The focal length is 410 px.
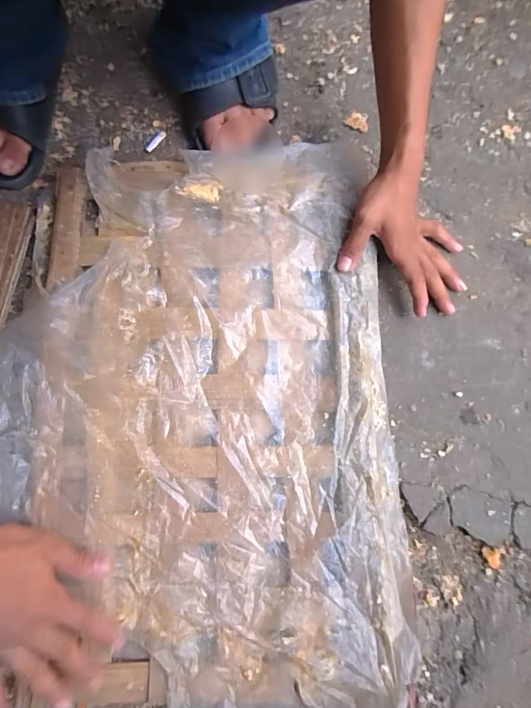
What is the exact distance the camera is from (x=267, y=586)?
0.39 m

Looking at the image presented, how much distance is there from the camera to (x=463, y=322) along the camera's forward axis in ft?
1.61

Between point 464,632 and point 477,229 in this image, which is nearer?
point 464,632

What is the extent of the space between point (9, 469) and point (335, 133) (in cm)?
53.6

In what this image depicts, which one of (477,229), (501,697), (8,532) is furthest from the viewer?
(477,229)

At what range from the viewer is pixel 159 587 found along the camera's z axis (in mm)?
385

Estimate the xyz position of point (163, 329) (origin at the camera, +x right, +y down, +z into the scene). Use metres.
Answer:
(-0.108, -0.025, 0.418)

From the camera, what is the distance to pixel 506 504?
17.96 inches

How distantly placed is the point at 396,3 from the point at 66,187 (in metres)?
0.37

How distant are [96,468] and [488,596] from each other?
422 mm

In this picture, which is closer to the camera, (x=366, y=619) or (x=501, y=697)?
(x=366, y=619)

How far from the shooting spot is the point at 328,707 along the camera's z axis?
0.37 meters

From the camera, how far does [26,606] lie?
0.32 metres

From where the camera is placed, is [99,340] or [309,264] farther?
[309,264]

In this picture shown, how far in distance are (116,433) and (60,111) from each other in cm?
42.3

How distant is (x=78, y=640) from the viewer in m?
0.34

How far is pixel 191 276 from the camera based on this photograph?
0.43m

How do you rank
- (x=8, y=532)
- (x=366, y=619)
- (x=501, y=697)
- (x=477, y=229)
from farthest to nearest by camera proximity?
(x=477, y=229)
(x=501, y=697)
(x=366, y=619)
(x=8, y=532)

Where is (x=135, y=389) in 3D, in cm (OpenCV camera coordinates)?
(-13.4, 3.5, 40.5)

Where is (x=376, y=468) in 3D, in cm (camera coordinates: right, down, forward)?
(10.6, 11.2, 41.4)

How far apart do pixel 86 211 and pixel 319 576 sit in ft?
1.48

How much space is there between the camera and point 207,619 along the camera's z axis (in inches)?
15.01

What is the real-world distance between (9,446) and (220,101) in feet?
1.45
